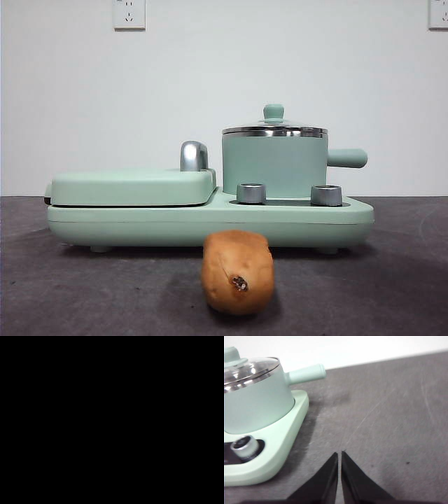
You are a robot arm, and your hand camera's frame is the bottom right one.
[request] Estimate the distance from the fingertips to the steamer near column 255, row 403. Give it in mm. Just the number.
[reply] 211
